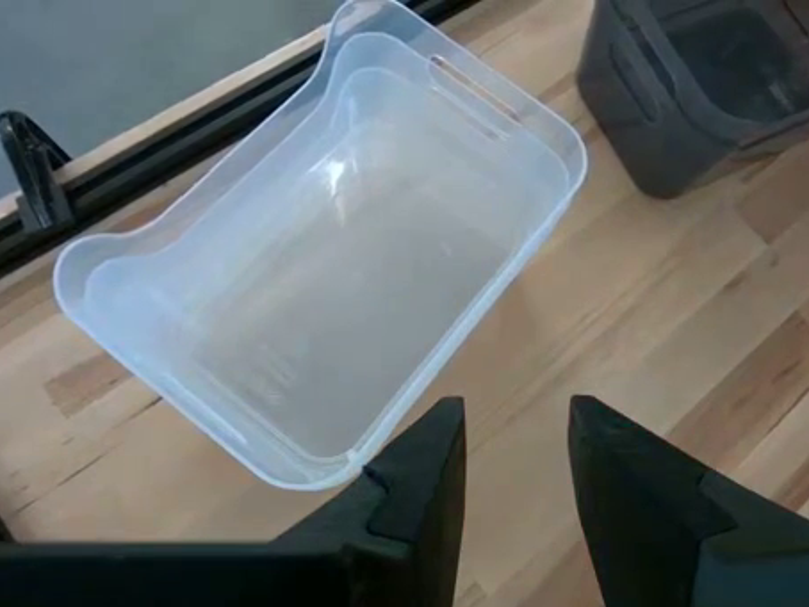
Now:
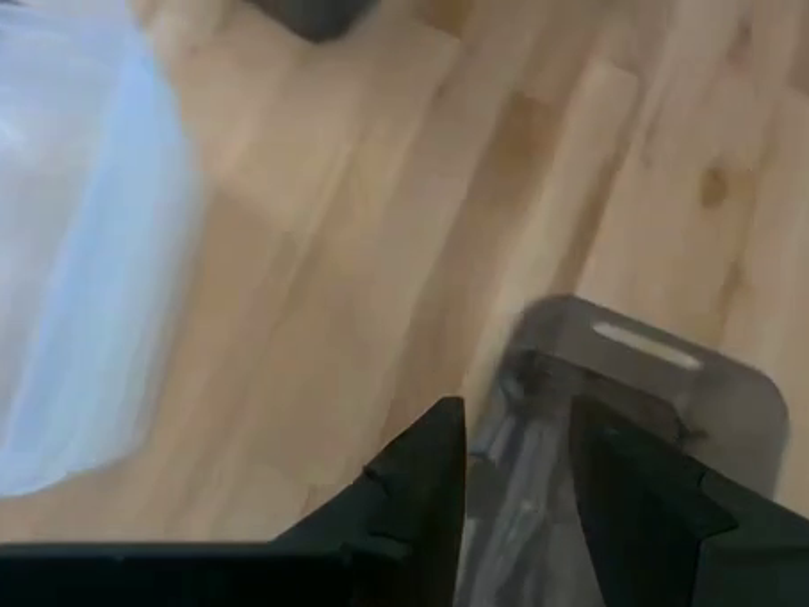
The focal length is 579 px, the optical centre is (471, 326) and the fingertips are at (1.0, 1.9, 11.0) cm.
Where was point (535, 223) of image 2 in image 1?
[766, 445]
